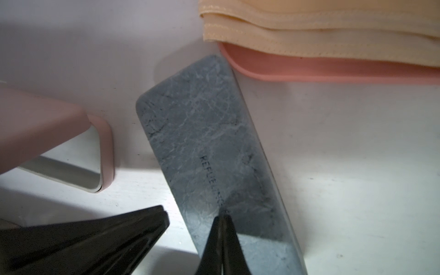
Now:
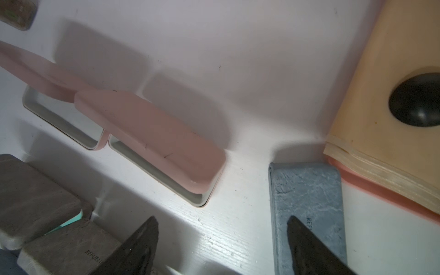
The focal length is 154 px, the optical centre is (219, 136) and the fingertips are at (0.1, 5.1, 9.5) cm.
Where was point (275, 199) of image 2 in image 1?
[153, 147]
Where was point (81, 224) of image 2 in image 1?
out of view
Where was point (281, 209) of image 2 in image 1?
[164, 159]
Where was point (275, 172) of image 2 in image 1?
[138, 106]
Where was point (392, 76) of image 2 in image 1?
out of view
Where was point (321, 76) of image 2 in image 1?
out of view
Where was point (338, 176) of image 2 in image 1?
[221, 66]
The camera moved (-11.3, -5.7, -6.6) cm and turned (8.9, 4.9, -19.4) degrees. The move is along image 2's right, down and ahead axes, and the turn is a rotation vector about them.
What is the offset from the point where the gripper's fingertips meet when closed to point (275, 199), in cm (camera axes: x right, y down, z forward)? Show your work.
Same point in image 1: (153, 147)
Lens distortion: small
With the camera's turn undone = (153, 147) rotated by (-8.9, -4.9, 19.4) degrees = (132, 146)
Parallax in x = 132 - 275 = -143 px
Pixels from centre = 132 - 219 = -87 px
Depth = (focal length · move right - pixels from centre · move ahead) / parallax = (154 · (-11.3) - (-87) · (-6.6)) / (-143) = (-1740.2 - 574.2) / (-143) = -2314.4 / (-143) = 16.2 cm
Right of the camera ≈ 5.8 cm
Down from the camera ≈ 6.2 cm
From the fingertips = (right, down, depth) - fingertips = (5.8, 6.2, 16.2) - (0.1, 5.1, 9.5) = (5.7, 1.1, 6.7) cm
Would the fingertips close on that exact spot? no
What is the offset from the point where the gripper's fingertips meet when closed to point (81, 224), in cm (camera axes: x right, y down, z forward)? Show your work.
Same point in image 1: out of view, so can't triangulate
Depth ≈ 20.6 cm
Right of the camera ≈ -18.6 cm
Down from the camera ≈ 11.0 cm
From the fingertips = (right, down, depth) - fingertips = (-18.6, 11.0, 20.6) - (0.1, 5.1, 9.5) = (-18.7, 5.9, 11.1) cm
Would the fingertips close on that exact spot? no
